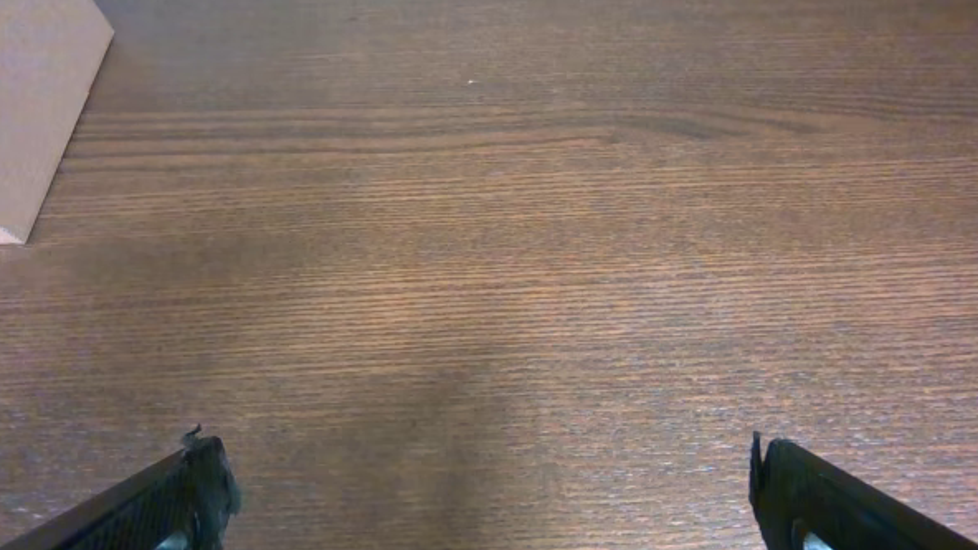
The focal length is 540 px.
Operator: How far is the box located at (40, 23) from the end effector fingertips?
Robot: Measured at the fingertips, my distance to the box is 277 millimeters.
